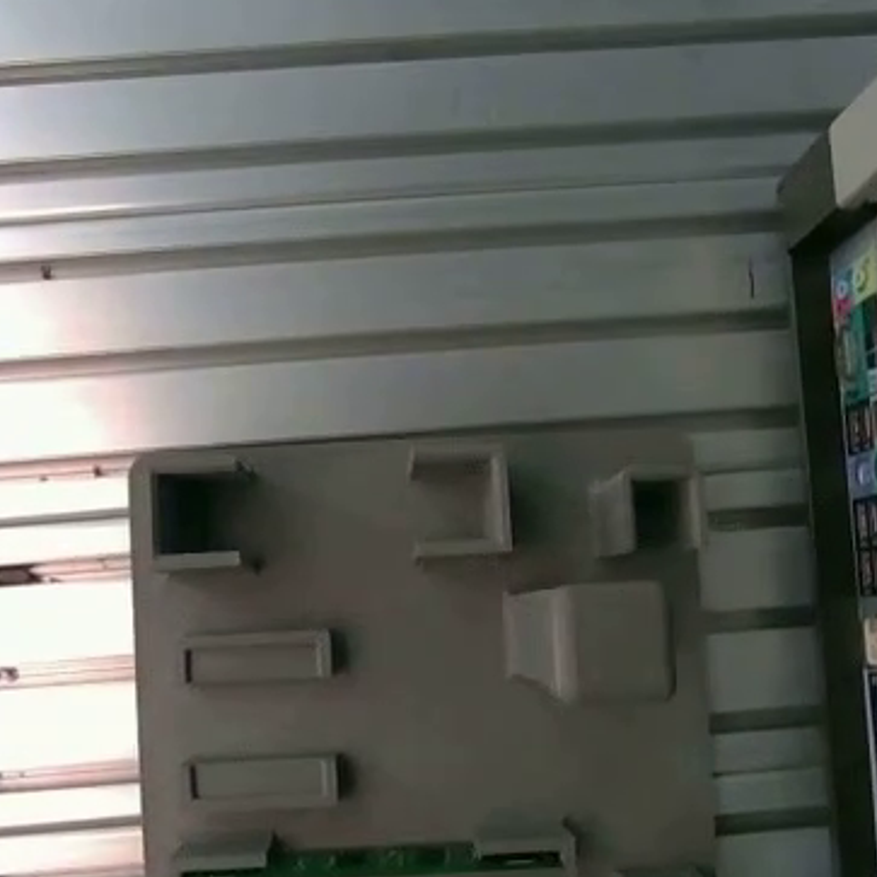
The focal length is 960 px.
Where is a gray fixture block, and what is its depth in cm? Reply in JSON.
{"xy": [590, 641], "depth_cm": 22.9}
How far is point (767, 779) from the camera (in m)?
0.374
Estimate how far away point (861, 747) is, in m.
0.358
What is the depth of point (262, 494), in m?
0.367
